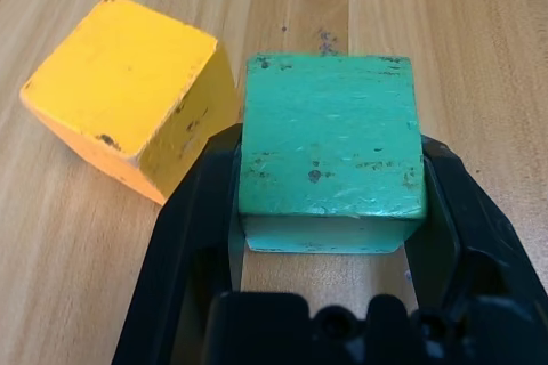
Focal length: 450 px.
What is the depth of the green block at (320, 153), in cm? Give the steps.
Physical size ≈ 4.1 cm
Edge pixels: (242, 152), (421, 156)
Apparent size = √((421 − 242)² + (156 − 152)²) = 179 px
Distance = focal length × physical size / apparent size = 450 × 4.1 / 179 = 10.3 cm
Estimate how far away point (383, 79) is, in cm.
11.2
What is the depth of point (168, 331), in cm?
6.4
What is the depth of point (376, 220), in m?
0.099
